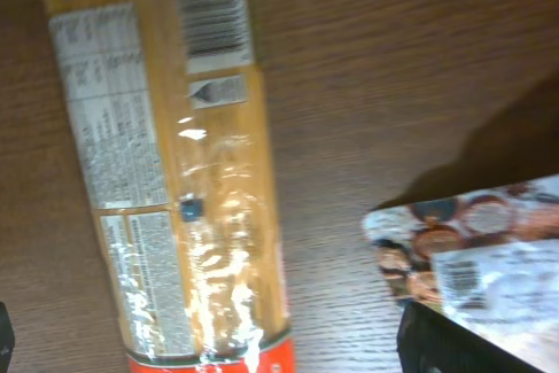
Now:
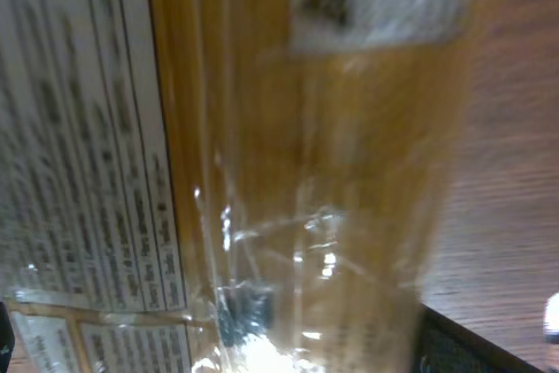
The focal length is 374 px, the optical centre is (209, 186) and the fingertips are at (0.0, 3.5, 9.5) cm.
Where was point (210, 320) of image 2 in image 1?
[178, 210]
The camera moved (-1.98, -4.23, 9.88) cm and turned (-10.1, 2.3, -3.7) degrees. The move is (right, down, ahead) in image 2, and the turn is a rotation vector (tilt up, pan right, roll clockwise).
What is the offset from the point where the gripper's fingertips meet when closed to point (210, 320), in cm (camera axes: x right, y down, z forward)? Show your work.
In image 1: (178, 210)
Lens distortion: small
Without the rotation = (178, 210) rotated by (10.1, -2.3, 3.7) degrees = (163, 141)
Shift in y = 141 - 320 = -179 px
Pixels from centre = 141 - 186 = -45 px
Depth = (focal length * move down - pixels from centre * move ahead) / shift = (374 * (-4.23) - (-45) * 9.88) / (-179) = (-1582.02 - (-444.6)) / (-179) = -1137.42 / (-179) = 6.4 cm
Right of the camera = (x - centre x) * depth / focal length = (210 - 209) * 6.4 / 374 = 0.0 cm
Down from the camera = (y - centre y) * depth / focal length = (320 - 186) * 6.4 / 374 = 2.3 cm
Offset = (right, down, depth) - fingertips = (0.0, 2.3, 6.4) - (0.0, 3.5, 9.5) = (0.0, -1.2, -3.1) cm
Between the fingers? no
